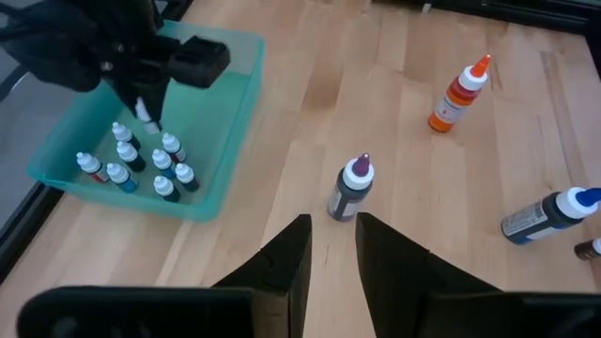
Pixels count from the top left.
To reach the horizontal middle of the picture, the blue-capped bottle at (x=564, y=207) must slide left.
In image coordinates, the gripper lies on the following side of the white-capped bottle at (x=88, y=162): right.
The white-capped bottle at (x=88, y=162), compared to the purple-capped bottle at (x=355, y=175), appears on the left side in the image.
